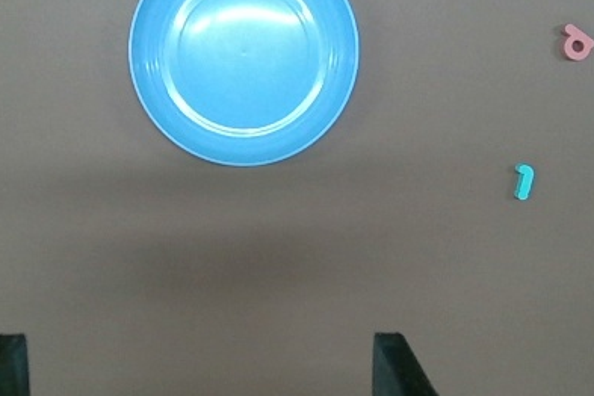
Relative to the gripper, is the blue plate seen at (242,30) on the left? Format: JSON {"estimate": false}
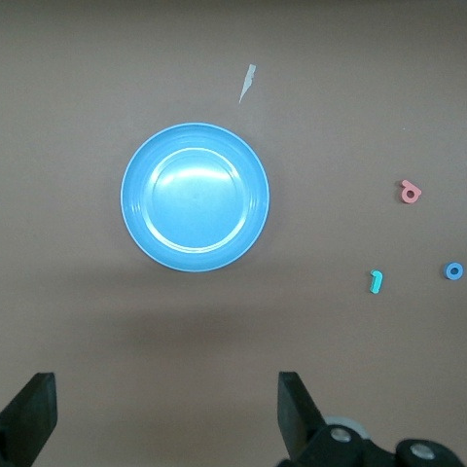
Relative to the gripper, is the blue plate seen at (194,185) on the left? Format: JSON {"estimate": false}
